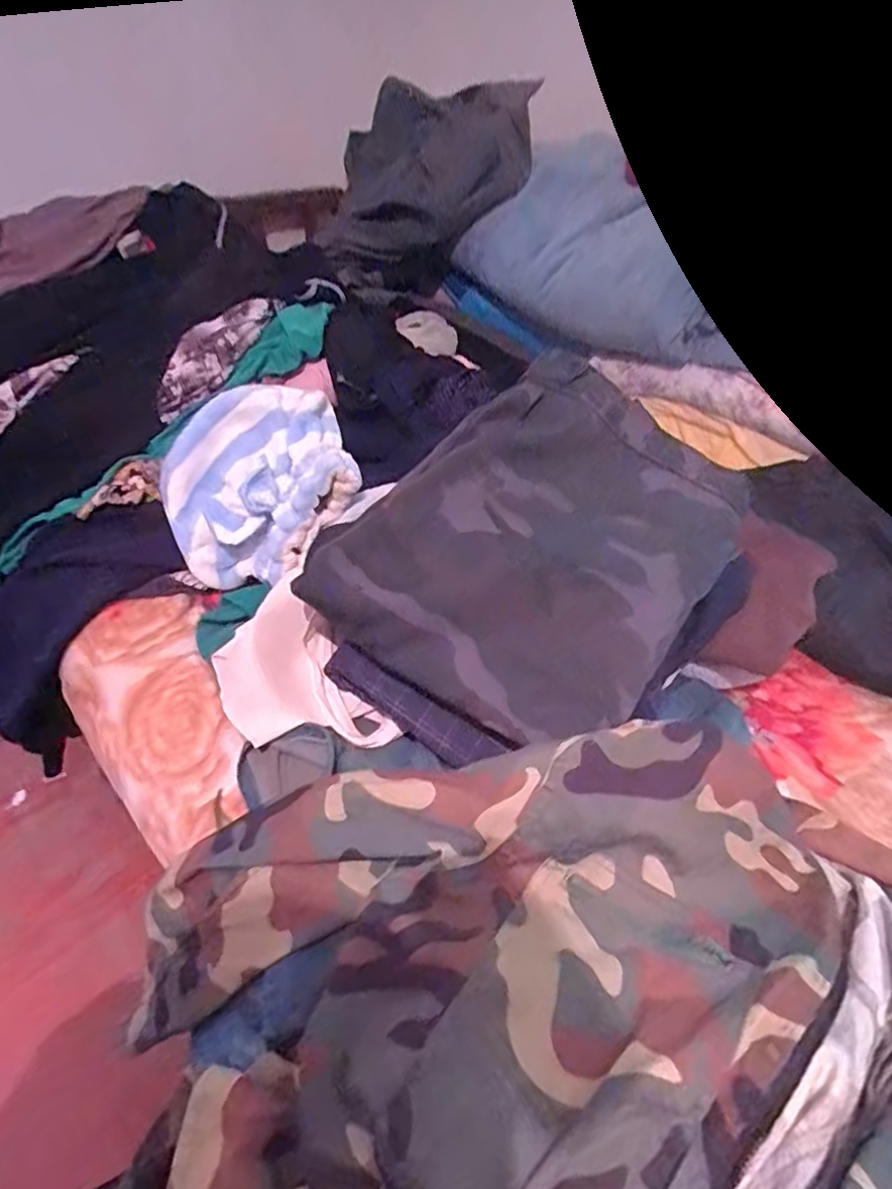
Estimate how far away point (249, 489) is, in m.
0.616
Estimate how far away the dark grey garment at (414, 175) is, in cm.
106.7
